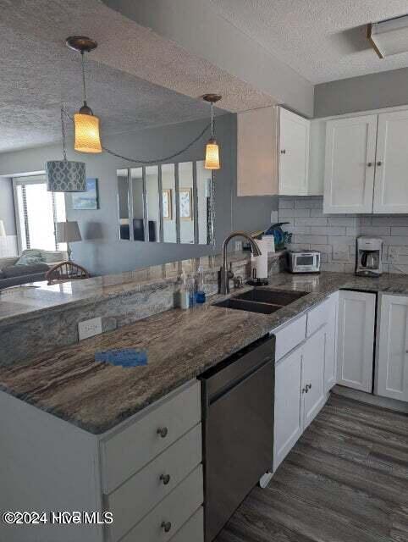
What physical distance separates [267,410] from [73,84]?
115 inches

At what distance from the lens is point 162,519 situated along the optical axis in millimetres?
1212

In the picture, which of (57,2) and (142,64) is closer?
(57,2)

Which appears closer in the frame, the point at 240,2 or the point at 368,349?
the point at 240,2

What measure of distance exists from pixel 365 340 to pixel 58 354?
2165mm

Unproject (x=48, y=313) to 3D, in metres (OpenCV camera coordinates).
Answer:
(-0.61, 0.17, 1.48)

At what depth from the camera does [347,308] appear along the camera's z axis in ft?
9.15

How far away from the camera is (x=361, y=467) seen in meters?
2.10

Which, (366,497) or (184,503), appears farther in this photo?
(366,497)

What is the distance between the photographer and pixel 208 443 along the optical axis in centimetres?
141

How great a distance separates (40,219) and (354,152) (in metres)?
6.07

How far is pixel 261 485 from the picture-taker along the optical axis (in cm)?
196

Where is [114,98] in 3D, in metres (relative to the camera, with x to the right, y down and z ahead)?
(-0.84, -1.63, 3.55)

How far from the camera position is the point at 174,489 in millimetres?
1261

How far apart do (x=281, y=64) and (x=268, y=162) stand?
2.09 feet

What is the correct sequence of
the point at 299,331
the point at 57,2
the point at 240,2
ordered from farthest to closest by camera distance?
the point at 299,331
the point at 240,2
the point at 57,2

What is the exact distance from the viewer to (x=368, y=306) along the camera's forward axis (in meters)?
2.70

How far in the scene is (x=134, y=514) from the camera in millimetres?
1099

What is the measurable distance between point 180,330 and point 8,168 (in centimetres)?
653

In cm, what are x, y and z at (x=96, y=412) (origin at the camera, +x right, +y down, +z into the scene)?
(-30, 39, 104)

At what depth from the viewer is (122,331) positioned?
1746mm

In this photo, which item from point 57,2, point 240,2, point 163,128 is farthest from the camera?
point 163,128

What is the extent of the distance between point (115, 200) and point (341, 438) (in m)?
4.24
